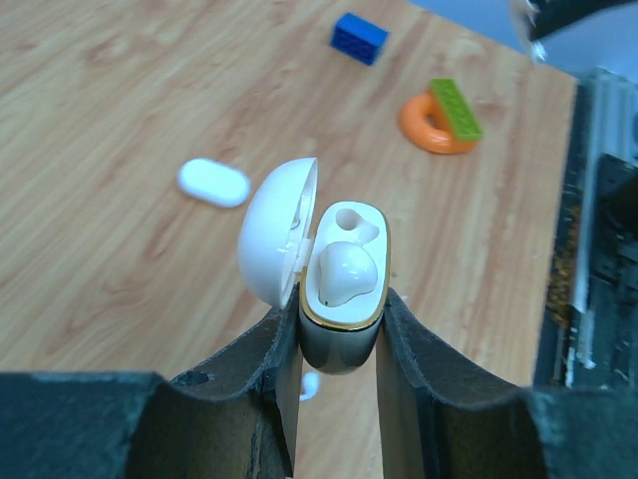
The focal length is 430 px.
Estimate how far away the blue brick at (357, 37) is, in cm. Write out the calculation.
Physical size ≈ 6.7 cm
Endpoints: (335, 26), (380, 50)
Size in pixels = √((380 - 335)² + (50 - 26)²) = 51 px
Distance = focal length · physical size / size in pixels = 430 · 6.7 / 51 = 56.5 cm
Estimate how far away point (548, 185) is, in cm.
53.2
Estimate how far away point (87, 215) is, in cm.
38.4
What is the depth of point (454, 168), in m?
0.511
